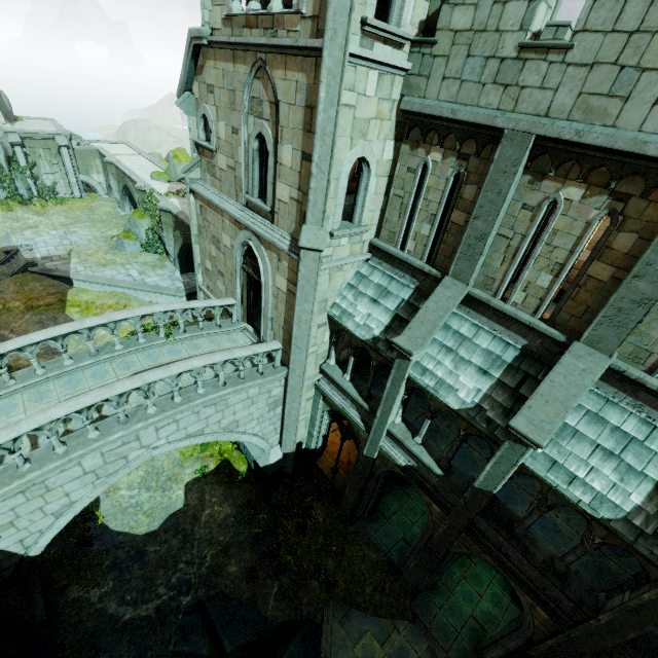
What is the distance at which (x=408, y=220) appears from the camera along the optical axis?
371 inches

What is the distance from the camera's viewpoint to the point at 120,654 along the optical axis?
9961 millimetres

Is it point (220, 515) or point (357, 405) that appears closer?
point (357, 405)

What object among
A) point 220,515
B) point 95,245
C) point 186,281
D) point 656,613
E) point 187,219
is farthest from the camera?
point 95,245

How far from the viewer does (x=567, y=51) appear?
18.8 feet

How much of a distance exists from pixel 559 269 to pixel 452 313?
2603 mm

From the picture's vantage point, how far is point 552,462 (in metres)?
6.96

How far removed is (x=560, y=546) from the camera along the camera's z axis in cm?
908

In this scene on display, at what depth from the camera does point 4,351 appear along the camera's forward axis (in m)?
8.50

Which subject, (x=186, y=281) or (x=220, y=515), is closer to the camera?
(x=220, y=515)

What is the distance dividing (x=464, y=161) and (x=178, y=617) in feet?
53.2

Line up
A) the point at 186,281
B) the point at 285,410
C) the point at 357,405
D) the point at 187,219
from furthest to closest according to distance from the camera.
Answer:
the point at 186,281 > the point at 187,219 > the point at 285,410 > the point at 357,405

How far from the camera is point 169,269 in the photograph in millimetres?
26016

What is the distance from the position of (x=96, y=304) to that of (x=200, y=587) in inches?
757

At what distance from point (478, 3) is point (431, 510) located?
12648 millimetres

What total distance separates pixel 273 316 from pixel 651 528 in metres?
10.3

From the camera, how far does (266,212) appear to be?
397 inches

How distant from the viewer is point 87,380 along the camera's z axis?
32.0 ft

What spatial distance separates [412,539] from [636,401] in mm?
10449

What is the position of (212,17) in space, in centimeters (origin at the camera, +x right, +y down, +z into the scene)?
(-329, -878, 929)

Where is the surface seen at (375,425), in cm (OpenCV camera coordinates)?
(152, 312, 1069)

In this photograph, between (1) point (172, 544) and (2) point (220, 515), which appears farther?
(2) point (220, 515)

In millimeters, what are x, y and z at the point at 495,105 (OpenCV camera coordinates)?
(3411, -4593, 6758)
